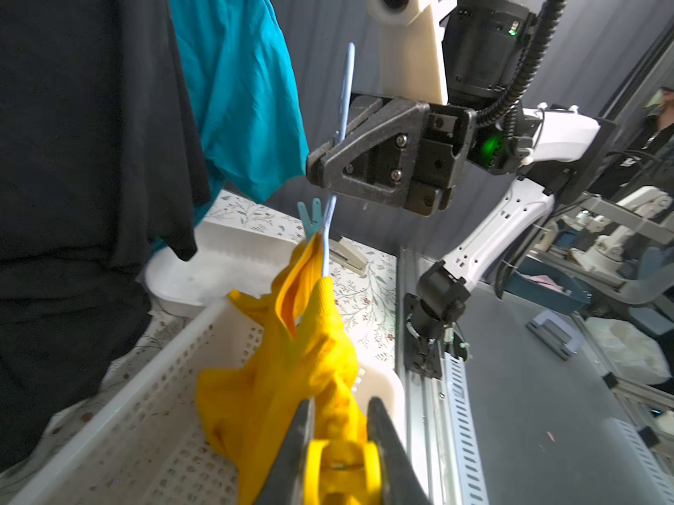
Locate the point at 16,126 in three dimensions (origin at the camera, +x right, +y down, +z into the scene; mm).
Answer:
(-258, -95, 229)

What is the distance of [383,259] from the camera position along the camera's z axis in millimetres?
765

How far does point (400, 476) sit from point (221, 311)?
13.54 inches

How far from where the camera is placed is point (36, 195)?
262mm

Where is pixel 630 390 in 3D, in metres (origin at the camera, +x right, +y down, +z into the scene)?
(0.654, 0.288, 0.626)

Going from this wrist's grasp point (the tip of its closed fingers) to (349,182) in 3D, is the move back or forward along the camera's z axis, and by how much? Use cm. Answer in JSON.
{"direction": "forward", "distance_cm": 7.6}

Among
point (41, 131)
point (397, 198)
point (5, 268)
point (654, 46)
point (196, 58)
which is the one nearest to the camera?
point (397, 198)

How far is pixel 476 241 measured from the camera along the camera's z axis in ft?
1.607

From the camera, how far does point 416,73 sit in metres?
0.185

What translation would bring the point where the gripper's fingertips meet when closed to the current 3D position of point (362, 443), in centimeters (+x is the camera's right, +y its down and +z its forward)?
(0.6, -0.5, -2.3)

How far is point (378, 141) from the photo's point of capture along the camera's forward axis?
0.555 feet

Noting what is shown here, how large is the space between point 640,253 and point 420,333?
3.797 feet

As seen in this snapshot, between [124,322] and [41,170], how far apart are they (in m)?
0.199

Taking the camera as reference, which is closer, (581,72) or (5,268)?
(5,268)

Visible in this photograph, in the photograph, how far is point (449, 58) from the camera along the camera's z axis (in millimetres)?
231

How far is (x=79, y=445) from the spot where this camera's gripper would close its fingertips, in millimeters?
255

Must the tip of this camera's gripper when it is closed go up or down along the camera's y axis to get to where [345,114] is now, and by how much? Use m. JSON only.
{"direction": "up", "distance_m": 0.124}

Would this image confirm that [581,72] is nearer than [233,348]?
No

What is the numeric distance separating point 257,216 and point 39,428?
21.02 inches

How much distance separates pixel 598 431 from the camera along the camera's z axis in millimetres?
529

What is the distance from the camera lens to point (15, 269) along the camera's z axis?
0.293 meters

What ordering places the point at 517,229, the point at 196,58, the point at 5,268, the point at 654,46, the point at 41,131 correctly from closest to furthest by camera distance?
the point at 41,131
the point at 5,268
the point at 196,58
the point at 517,229
the point at 654,46

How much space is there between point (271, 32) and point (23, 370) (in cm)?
43.0

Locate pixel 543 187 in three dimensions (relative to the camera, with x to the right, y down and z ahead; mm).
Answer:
(333, -98, 454)

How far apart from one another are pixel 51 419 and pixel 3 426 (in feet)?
0.109

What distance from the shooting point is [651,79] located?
560mm

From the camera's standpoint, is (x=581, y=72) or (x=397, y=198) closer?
(x=397, y=198)
